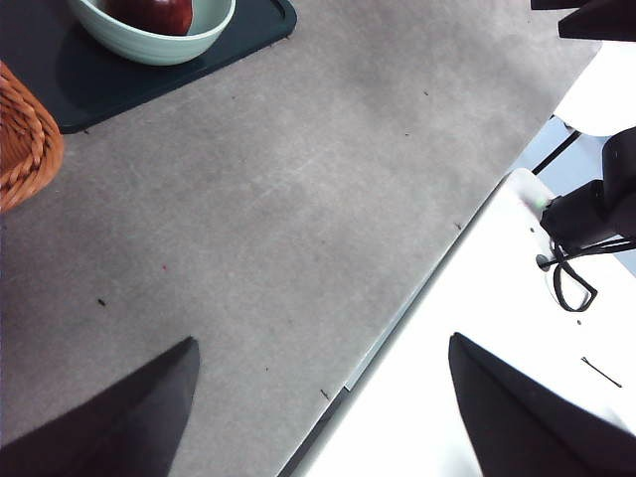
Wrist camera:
Pixel (571,373) — depth, in millimetres? Answer in JSON. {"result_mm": 445}
Estimate, in the real 3D scene, the distance from pixel (48,19) to the bowl at pixel (149,44). In millimetres, please. Answer in JSON. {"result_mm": 86}
Let me check the distance from pixel (280,154) to pixel (571,373). In millimetres, please. Answer in JSON. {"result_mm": 352}
